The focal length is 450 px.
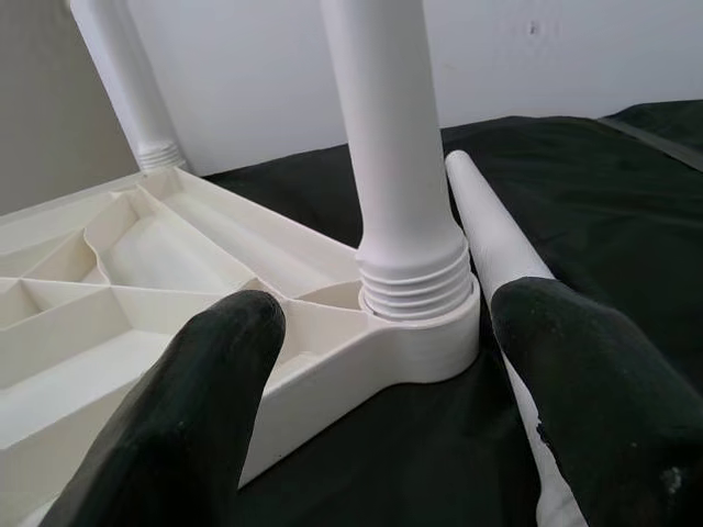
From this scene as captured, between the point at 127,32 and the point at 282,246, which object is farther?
the point at 127,32

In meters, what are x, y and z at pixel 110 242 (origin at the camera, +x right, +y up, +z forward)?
(-0.215, 0.012, 0.395)

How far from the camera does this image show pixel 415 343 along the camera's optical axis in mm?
190

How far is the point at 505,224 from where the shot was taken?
25.1 centimetres

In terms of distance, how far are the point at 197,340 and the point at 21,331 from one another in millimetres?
235

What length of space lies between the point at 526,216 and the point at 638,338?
24.7cm

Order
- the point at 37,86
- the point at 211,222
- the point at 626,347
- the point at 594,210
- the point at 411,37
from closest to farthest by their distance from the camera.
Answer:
the point at 626,347
the point at 411,37
the point at 594,210
the point at 211,222
the point at 37,86

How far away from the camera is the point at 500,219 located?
10.25 inches

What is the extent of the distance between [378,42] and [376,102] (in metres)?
0.020

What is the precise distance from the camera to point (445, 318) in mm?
189

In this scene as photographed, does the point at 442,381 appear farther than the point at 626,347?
Yes

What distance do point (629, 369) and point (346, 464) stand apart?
12.5 centimetres

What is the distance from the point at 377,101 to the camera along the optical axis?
16.1 centimetres

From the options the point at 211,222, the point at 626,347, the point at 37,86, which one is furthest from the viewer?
the point at 37,86

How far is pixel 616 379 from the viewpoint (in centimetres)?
6.3

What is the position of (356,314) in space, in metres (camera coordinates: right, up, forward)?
(0.002, -0.026, 0.202)

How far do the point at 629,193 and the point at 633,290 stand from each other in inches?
4.95

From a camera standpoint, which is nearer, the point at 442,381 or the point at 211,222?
the point at 442,381

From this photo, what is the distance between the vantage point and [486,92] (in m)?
0.501

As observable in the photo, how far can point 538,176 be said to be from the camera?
1.192ft

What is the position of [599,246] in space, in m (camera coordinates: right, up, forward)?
(0.138, 0.005, 0.249)

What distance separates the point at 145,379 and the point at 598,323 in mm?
71

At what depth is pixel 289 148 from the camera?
1.863 ft
